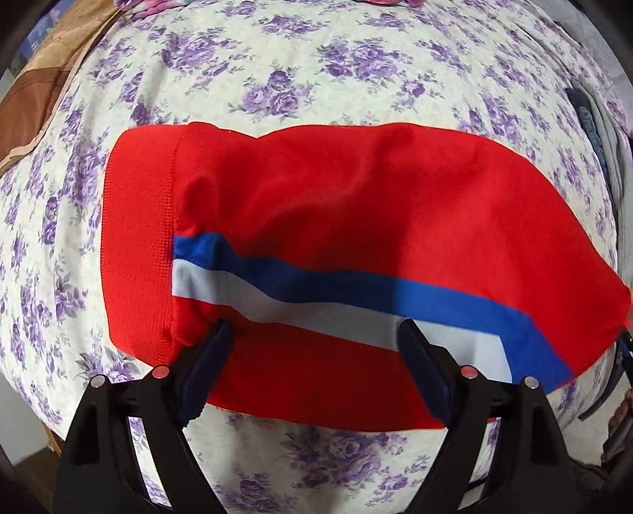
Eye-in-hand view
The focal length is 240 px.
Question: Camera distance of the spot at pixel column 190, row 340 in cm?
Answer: 9.2cm

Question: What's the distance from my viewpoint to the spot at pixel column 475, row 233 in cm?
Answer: 11.2cm

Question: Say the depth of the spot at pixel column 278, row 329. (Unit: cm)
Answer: 10.7cm

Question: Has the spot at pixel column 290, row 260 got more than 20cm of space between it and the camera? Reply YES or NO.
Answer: NO

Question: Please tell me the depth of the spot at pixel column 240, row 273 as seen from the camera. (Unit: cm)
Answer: 10.3cm

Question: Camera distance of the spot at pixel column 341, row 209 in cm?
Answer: 10.5cm

